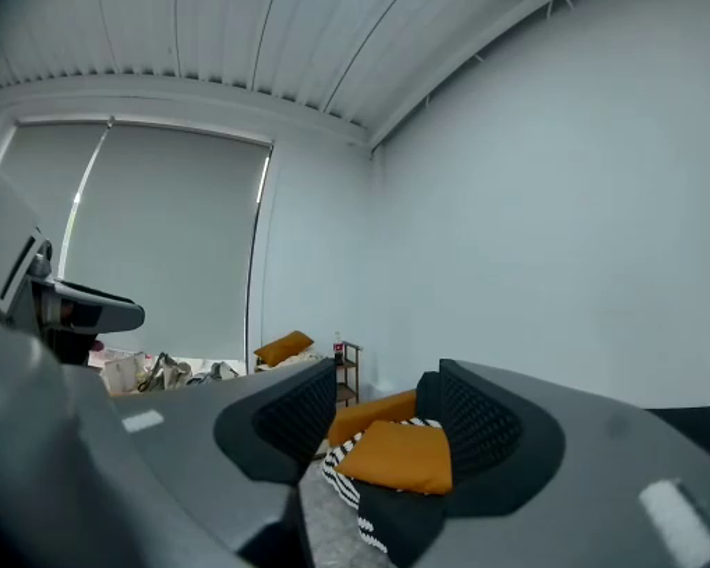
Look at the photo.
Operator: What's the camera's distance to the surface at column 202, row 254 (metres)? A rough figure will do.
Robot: 1.5 metres
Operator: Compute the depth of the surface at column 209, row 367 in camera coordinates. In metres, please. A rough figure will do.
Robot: 1.5 metres
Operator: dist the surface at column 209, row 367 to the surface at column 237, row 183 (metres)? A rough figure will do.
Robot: 1.5 metres
